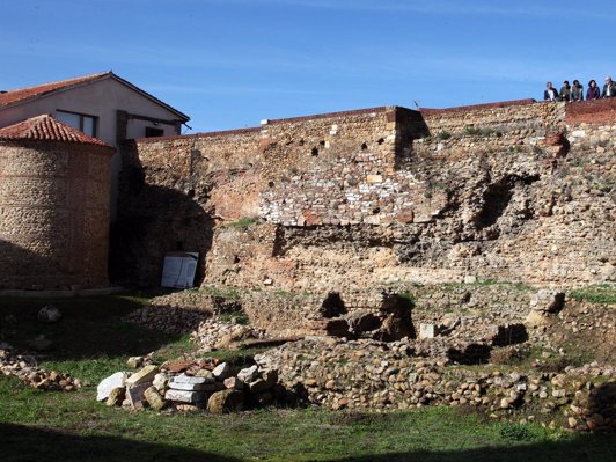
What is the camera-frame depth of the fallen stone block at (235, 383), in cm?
1274.2
